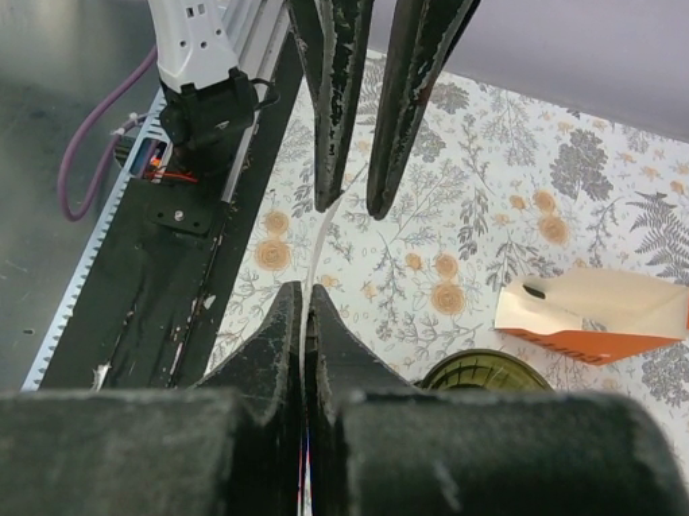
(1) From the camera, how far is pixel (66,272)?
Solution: About 52.3 cm from the camera.
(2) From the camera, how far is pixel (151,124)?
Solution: About 62.0 cm from the camera.
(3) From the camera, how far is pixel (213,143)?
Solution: About 53.5 cm from the camera.
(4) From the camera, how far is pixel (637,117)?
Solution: About 85.7 cm from the camera.
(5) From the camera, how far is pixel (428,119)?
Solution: About 71.4 cm from the camera.
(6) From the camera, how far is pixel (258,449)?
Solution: About 4.5 cm from the camera.
